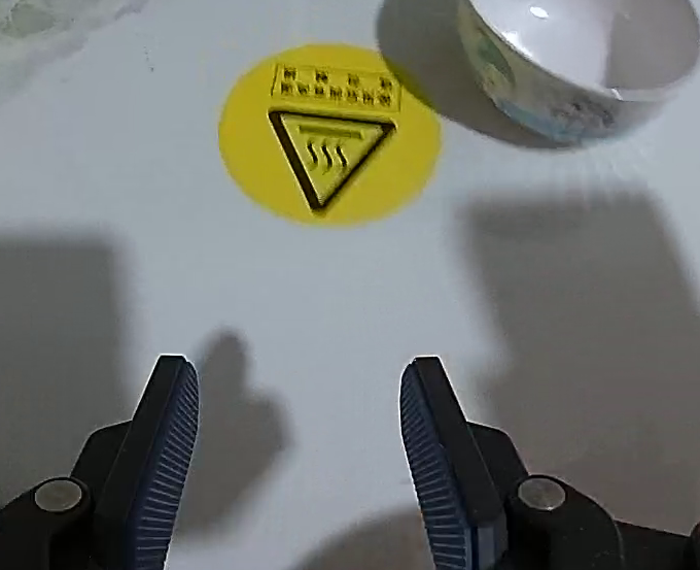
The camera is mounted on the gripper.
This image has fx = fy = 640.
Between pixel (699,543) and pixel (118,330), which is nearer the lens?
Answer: Pixel (699,543) is nearer.
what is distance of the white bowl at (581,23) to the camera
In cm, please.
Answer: I'd say 29.4 centimetres.
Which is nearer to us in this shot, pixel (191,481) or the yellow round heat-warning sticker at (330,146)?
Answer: That's pixel (191,481).
